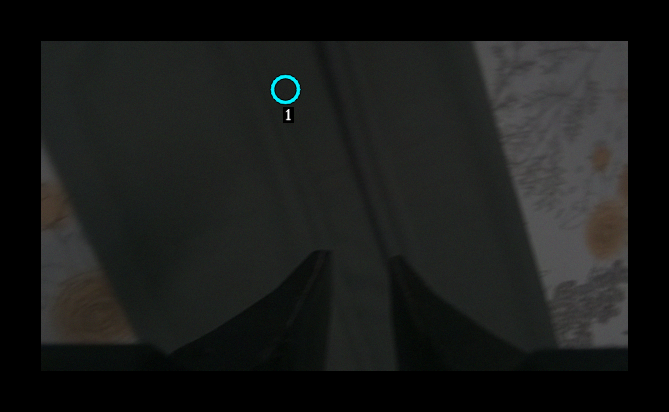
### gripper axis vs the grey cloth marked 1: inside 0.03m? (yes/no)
No

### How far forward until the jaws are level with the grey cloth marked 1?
Approximately 0.12m

